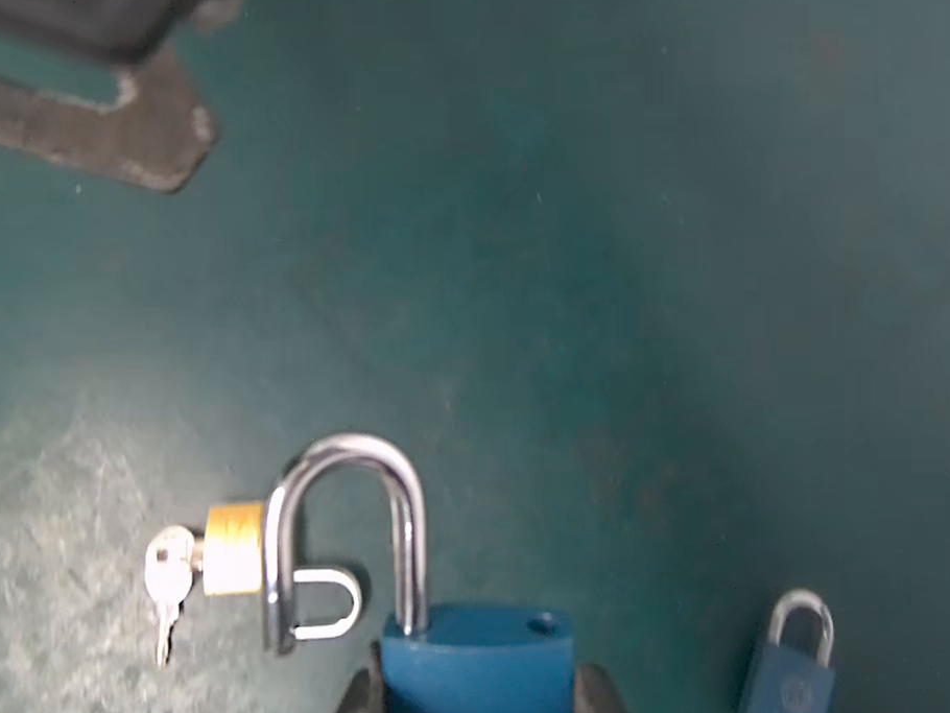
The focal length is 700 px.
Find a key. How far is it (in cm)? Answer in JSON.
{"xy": [168, 553], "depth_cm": 22.4}
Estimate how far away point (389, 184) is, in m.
0.264
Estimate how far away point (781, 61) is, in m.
0.290
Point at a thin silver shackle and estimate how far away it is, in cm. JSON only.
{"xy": [398, 475], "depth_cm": 9.3}
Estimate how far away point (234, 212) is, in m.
0.257
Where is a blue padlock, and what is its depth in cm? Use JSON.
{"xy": [788, 692], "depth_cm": 21.9}
